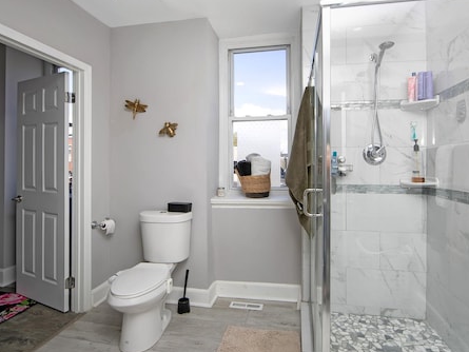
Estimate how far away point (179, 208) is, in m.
2.123
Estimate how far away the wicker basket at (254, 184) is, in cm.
227.3
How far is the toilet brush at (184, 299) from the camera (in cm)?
204.2
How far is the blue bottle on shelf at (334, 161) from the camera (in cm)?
109.5
